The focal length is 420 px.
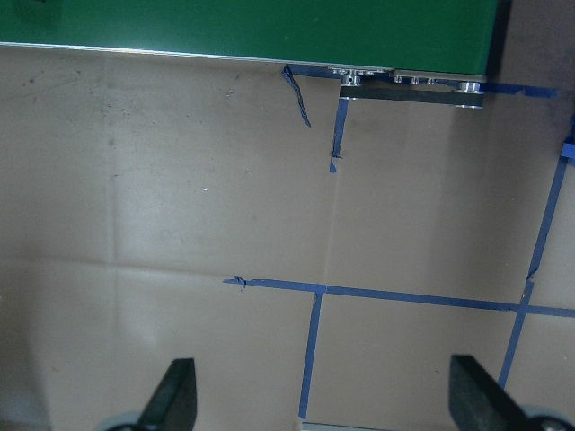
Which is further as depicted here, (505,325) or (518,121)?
(505,325)

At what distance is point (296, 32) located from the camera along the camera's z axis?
0.352 m

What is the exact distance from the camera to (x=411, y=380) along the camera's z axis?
52.2cm

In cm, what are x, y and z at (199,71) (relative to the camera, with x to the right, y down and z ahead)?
(-9.2, -14.9, 43.2)

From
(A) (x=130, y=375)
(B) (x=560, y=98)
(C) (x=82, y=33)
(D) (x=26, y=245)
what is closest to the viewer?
(C) (x=82, y=33)

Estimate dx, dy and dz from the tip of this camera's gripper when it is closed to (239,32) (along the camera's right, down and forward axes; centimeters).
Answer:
(-5.4, -21.3, 19.4)

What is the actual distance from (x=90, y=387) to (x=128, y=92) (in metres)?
0.381

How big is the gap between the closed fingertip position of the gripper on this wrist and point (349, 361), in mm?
384

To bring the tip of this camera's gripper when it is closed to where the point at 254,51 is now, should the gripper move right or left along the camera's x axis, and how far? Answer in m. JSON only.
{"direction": "left", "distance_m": 0.041}

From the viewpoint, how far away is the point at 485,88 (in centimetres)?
42.5

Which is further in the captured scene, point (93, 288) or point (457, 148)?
point (93, 288)

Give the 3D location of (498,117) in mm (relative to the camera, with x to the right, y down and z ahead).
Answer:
(216, -102, 432)

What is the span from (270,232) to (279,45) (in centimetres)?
20.4

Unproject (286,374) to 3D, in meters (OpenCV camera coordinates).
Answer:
(-0.004, 0.201, 0.528)

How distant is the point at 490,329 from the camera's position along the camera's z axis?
0.498 meters

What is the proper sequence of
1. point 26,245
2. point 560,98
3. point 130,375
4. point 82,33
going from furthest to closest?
point 130,375, point 26,245, point 560,98, point 82,33

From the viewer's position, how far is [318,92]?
433mm

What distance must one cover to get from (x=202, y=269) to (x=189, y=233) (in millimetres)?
46

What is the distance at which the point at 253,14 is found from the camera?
1.150 ft

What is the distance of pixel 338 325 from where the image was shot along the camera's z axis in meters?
0.506

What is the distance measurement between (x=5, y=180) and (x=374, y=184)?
415 millimetres

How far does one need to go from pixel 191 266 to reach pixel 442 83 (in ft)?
1.083

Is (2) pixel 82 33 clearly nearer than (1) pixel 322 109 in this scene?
Yes

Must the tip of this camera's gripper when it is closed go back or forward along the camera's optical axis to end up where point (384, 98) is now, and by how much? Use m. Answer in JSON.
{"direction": "forward", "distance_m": 0.218}

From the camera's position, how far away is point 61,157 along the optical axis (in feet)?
1.519

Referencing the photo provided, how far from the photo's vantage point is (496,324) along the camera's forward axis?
497 mm

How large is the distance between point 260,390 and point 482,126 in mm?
409
